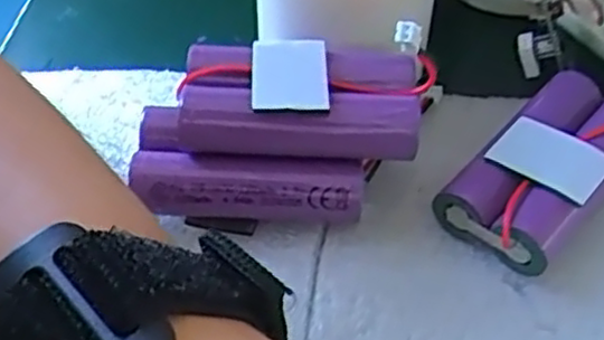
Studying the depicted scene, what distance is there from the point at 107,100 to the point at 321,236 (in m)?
0.096

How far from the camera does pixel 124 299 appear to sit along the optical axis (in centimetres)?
13.0

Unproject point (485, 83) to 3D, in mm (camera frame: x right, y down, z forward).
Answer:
(62, -29, 272)

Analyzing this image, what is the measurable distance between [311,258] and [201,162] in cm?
4.1

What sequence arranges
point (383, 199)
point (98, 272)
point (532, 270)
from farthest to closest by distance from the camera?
point (383, 199) > point (532, 270) > point (98, 272)

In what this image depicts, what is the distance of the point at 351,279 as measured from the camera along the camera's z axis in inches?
8.68

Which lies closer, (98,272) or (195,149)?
(98,272)

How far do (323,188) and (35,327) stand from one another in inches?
4.20

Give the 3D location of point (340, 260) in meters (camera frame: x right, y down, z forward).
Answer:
(0.011, 0.025, 0.225)

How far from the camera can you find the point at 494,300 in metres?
0.218

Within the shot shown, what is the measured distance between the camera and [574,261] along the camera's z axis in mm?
225

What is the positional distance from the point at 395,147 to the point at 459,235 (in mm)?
33

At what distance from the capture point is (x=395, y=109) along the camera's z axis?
0.220 metres

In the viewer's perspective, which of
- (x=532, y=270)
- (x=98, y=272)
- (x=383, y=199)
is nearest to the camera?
(x=98, y=272)

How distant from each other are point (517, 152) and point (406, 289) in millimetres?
50

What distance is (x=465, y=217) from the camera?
0.731ft

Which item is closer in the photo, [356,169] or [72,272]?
[72,272]

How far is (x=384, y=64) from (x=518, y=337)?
84 millimetres

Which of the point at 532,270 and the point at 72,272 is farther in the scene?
the point at 532,270

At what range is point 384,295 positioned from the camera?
0.216m

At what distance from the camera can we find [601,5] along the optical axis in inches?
10.93

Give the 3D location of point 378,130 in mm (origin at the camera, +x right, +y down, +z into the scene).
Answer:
(21, -11, 220)

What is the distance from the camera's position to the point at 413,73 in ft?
0.757
